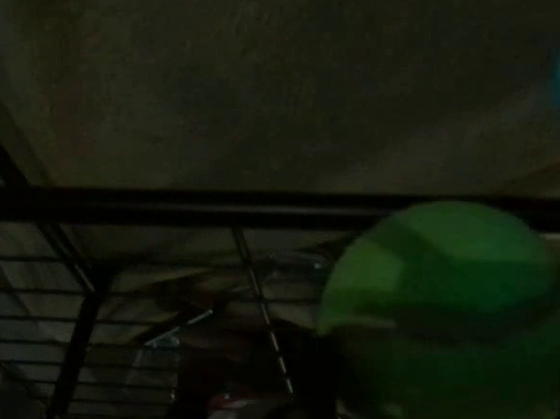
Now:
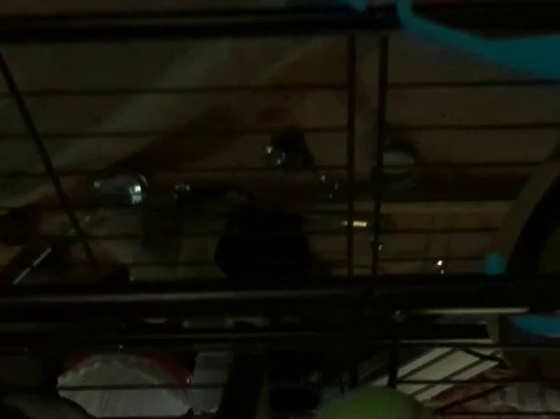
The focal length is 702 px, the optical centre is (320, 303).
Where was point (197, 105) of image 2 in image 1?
[417, 189]
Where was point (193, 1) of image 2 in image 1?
[444, 84]
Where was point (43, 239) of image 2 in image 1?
[201, 296]
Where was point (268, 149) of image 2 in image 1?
hidden
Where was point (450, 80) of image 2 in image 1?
out of view
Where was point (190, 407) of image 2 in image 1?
out of view
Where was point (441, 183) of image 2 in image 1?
out of view
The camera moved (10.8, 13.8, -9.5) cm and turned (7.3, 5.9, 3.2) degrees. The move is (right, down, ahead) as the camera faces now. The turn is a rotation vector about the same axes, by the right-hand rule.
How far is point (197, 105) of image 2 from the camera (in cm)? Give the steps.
Same point in image 1: (417, 189)
Lens distortion: small
Without the rotation = (417, 189) rotated by (-7.3, -5.9, -3.2) degrees = (339, 277)
Shift in y = 277 − 105 = 172 px
Pixels from centre = 277 − 303 = -26 px
Depth = (focal length × move down − pixels from centre × move ahead) ÷ shift = (702 × 13.8 − (-26) × (-9.5)) ÷ 172 = (9687.6 − 247) ÷ 172 = 9440.6 ÷ 172 = 54.9 cm
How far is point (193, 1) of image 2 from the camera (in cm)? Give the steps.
Same point in image 1: (444, 84)
Lens distortion: small
Without the rotation = (444, 84) rotated by (-7.3, -5.9, -3.2) degrees = (358, 177)
Shift in y = 177 − 1 = 176 px
Pixels from centre = 177 − 303 = -126 px
Depth = (focal length × move down − pixels from centre × move ahead) ÷ shift = (702 × 13.8 − (-126) × (-9.5)) ÷ 176 = (9687.6 − 1197) ÷ 176 = 8490.6 ÷ 176 = 48.2 cm
